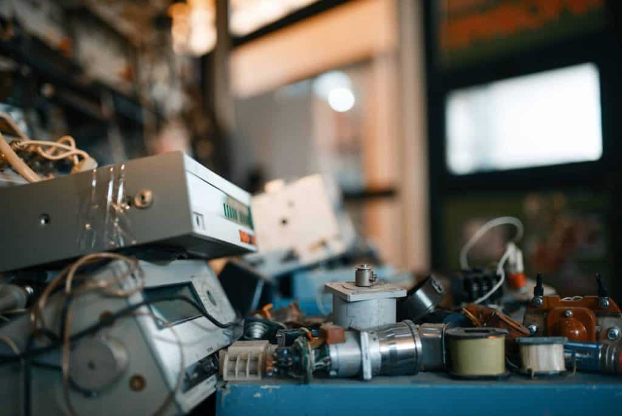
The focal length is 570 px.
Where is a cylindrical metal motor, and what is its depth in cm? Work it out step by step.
Position in the image: (378, 352)
Endpoints: (331, 360), (420, 343)
Span in pixels = √((420 − 331)² + (360 − 343)²) = 91 px
Real span ≈ 7.6 cm
Distance from the camera = focal length × real span ÷ span in pixels = 570 × 7.6 ÷ 91 = 47.6 cm
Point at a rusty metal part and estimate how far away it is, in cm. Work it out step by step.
Position in the image: (498, 322)
Endpoints: (468, 305), (528, 336)
Span in pixels = √((528 − 468)² + (336 − 305)²) = 68 px
Real span ≈ 6.3 cm
Distance from the camera = focal length × real span ÷ span in pixels = 570 × 6.3 ÷ 68 = 52.8 cm
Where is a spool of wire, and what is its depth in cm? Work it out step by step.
Position in the image: (476, 353)
Endpoints: (446, 344), (504, 360)
Span in pixels = √((504 − 446)² + (360 − 344)²) = 60 px
Real span ≈ 4.9 cm
Distance from the camera = focal length × real span ÷ span in pixels = 570 × 4.9 ÷ 60 = 46.5 cm
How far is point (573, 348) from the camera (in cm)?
49.3
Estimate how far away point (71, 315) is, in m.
0.441
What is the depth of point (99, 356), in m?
0.431
